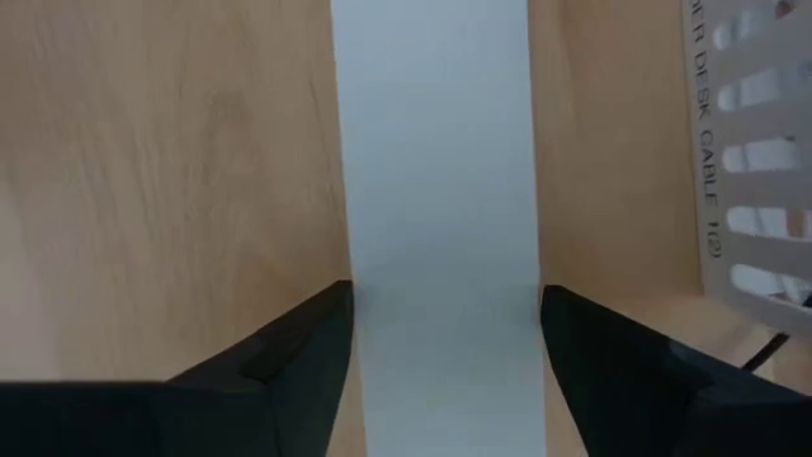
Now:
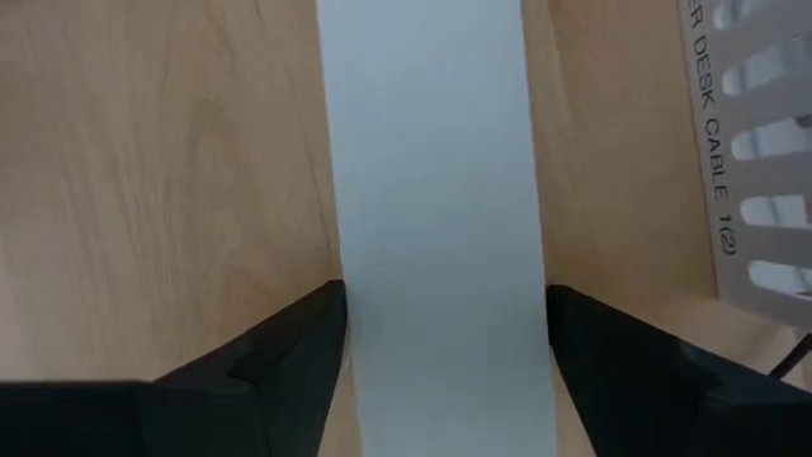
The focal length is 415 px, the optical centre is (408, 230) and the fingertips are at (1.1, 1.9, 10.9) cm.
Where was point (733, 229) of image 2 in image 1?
[720, 234]
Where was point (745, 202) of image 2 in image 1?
[732, 211]
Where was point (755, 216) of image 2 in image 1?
[740, 224]
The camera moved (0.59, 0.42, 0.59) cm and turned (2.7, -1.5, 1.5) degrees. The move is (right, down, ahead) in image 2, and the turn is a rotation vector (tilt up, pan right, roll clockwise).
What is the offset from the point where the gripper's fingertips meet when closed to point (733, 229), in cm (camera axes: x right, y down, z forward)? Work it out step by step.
Match in image 1: (720, 234)
Lens distortion: small
Without the rotation = (720, 234) rotated by (-2.7, 1.5, -1.5) degrees = (738, 245)
Parallax in y = 245 - 229 = 16 px
Pixels from centre = 245 - 230 = 15 px
Depth = (focal length · move down - pixels from centre · move ahead) / parallax = (415 · 0.42 - 15 · 0.59) / 16 = (174.3 - 8.85) / 16 = 165.45 / 16 = 10.3 cm
Right of the camera = (x - centre x) · depth / focal length = (733 - 408) · 10.3 / 415 = 8.1 cm
Down from the camera = (y - centre y) · depth / focal length = (229 - 230) · 10.3 / 415 = 0.0 cm
Offset = (right, down, depth) - fingertips = (8.1, 0.0, 10.3) - (1.1, 1.9, 10.9) = (7.0, -1.9, -0.6) cm
Would closing now pinch that exact spot? no
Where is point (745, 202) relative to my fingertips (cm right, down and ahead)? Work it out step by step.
Match in image 1: (732, 211)
Lens distortion: small
Without the rotation = (732, 211) rotated by (-2.7, 1.5, -1.5) degrees = (749, 222)
Parallax in y = 222 - 202 = 20 px
Pixels from centre = 222 - 230 = -8 px
Depth = (focal length · move down - pixels from centre · move ahead) / parallax = (415 · 0.42 - (-8) · 0.59) / 20 = (174.3 - (-4.72)) / 20 = 179.02 / 20 = 9.0 cm
Right of the camera = (x - centre x) · depth / focal length = (745 - 408) · 9.0 / 415 = 7.3 cm
Down from the camera = (y - centre y) · depth / focal length = (202 - 230) · 9.0 / 415 = -0.6 cm
Offset = (right, down, depth) - fingertips = (7.3, -0.6, 9.0) - (1.1, 1.9, 10.9) = (6.2, -2.5, -1.9) cm
Would closing now pinch that exact spot? no
